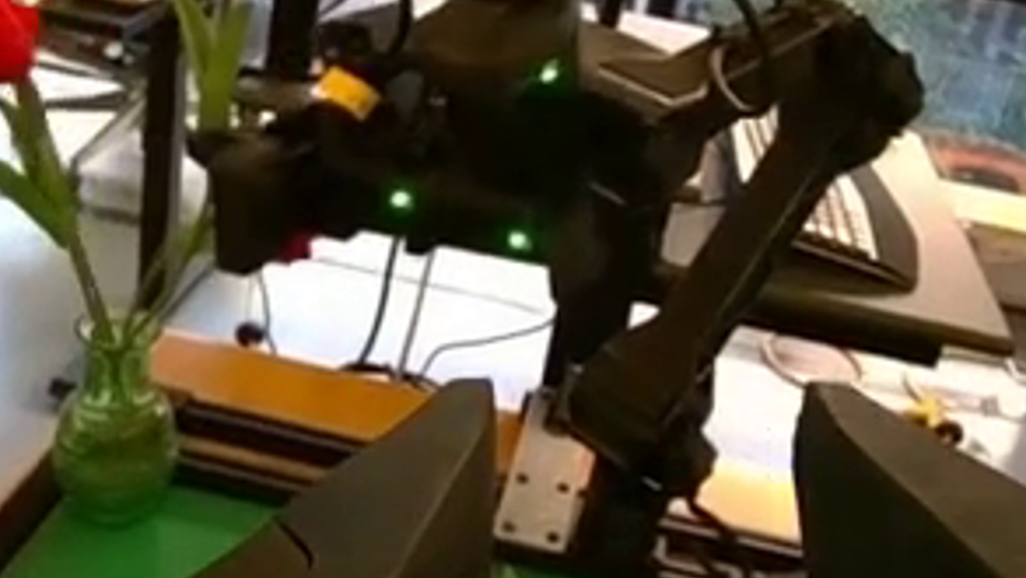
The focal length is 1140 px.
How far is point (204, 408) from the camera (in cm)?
81.9
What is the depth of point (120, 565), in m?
0.68
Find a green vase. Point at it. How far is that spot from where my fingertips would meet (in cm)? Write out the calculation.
Where the fingertips would meet: at (658, 426), depth ≈ 11.0 cm
Green vase: at (117, 425), depth ≈ 68.7 cm
Forward = object depth − fingertip depth = 68.7 − 11.0 = 57.7 cm
Right of the fingertips ≈ -27.6 cm
Down from the fingertips ≈ 10.1 cm
Total distance = √(forward² + right² + down²) = √(57.7² + (-27.6)² + 10.1²) = 64.8 cm
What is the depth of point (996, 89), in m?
3.51
